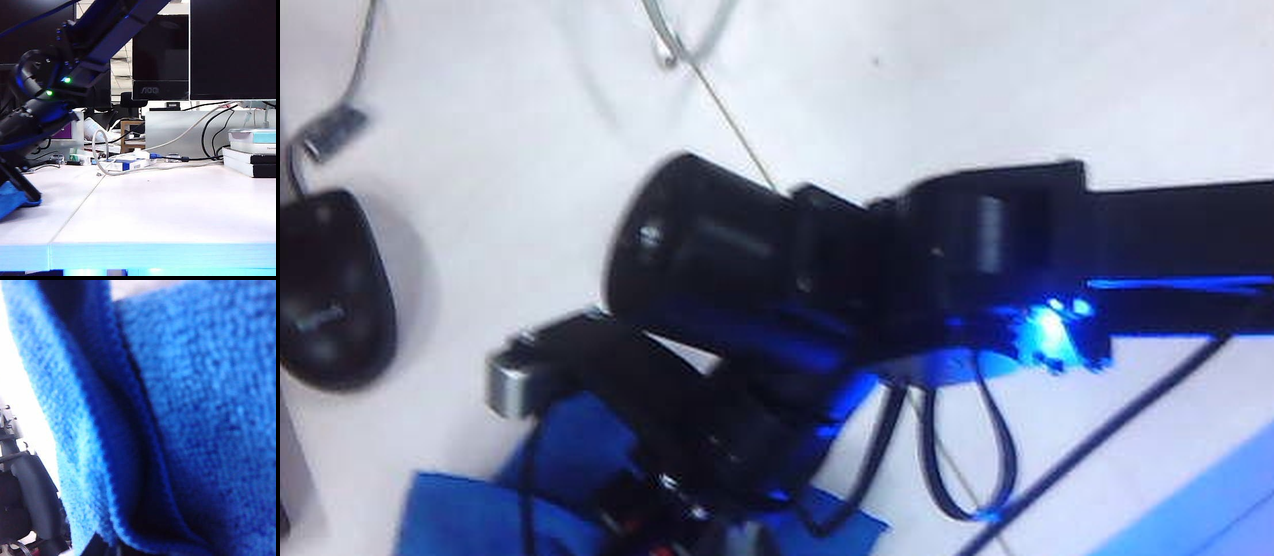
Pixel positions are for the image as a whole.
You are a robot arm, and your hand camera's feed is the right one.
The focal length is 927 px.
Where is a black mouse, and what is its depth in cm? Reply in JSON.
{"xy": [316, 286], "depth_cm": 45.4}
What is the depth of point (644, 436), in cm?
36.1
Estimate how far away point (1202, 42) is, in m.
0.60
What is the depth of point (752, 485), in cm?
35.2
